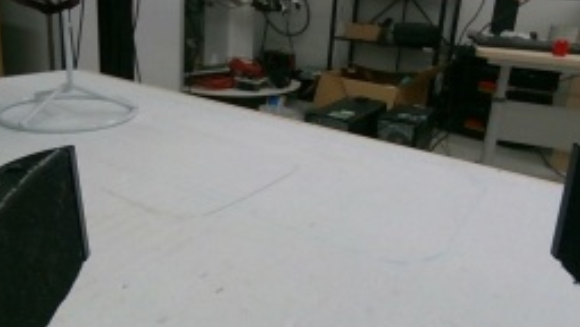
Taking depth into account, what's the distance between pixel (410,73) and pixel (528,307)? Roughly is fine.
Close to 110 inches.
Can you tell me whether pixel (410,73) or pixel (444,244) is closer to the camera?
Pixel (444,244) is closer to the camera.
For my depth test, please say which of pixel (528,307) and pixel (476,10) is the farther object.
Pixel (476,10) lies farther out.
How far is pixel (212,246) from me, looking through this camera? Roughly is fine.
11 inches, roughly.
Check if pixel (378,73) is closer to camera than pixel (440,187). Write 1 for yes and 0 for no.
0
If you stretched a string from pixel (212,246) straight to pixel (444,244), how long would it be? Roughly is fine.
5 inches or so.
